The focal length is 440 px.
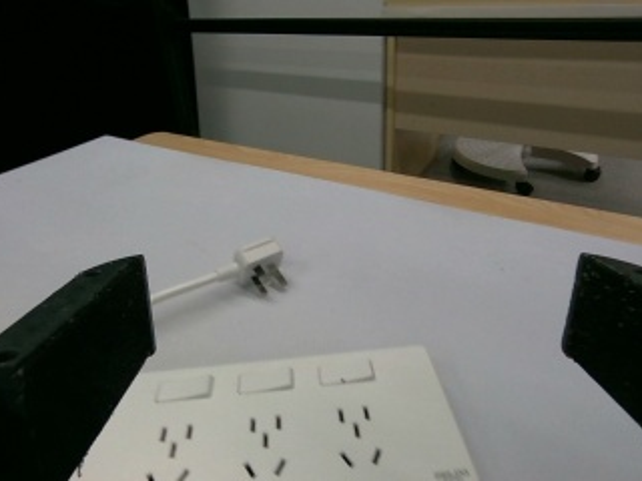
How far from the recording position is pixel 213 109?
69.37 inches

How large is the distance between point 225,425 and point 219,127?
1.711 metres

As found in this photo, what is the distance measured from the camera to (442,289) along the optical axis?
1.093 ft

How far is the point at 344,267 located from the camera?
36.5 centimetres

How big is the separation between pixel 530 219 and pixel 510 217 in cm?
1.9

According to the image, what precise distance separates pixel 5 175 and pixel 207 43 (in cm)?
124.1

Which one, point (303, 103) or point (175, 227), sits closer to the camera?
point (175, 227)

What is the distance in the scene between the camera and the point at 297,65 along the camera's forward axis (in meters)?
1.563

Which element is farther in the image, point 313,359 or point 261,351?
point 261,351

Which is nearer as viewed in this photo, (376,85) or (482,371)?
(482,371)

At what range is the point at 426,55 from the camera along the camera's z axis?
1.409 metres

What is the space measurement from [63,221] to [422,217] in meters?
0.376

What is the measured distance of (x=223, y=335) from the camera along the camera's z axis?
0.302 meters

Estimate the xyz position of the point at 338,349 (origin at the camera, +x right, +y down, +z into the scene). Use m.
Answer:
(0.011, 0.072, 0.286)

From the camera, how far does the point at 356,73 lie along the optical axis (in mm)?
1504

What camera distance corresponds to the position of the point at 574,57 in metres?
1.236

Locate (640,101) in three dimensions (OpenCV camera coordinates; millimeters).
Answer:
(899, -392, 1220)
